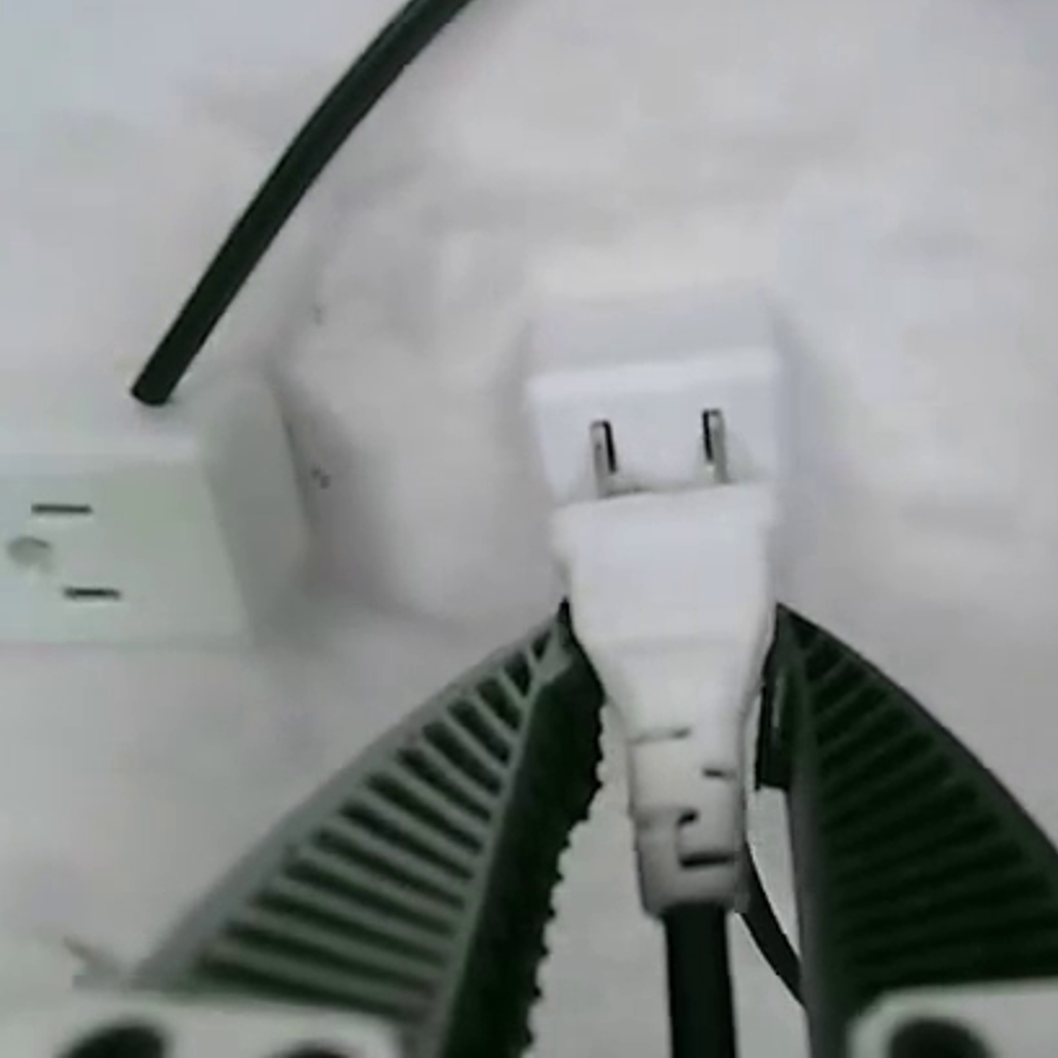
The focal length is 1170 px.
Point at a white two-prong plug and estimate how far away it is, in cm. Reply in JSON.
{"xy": [684, 591], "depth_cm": 12.0}
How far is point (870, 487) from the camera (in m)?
0.143
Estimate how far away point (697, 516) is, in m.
0.121
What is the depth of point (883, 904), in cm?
8.9
